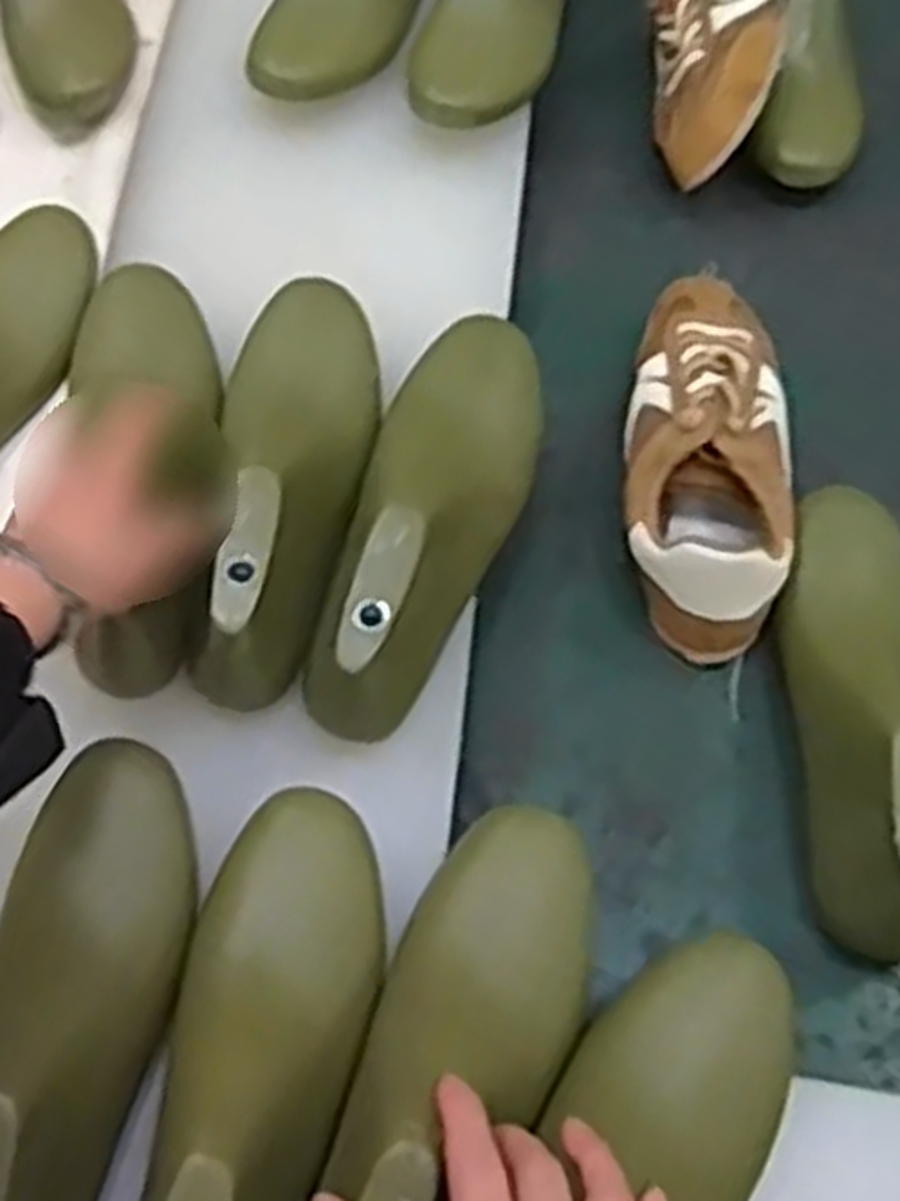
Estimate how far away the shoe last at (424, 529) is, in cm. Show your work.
Opposite edges: (501, 319), (361, 743)
Actual size ≈ 21.7 cm
Size in the image = √((501 − 361)² + (743 − 319)²) = 447 px
Focal length ≈ 1340 px
Depth = focal length × actual size / size in the image = 1340 × 21.7 / 447 = 65.1 cm
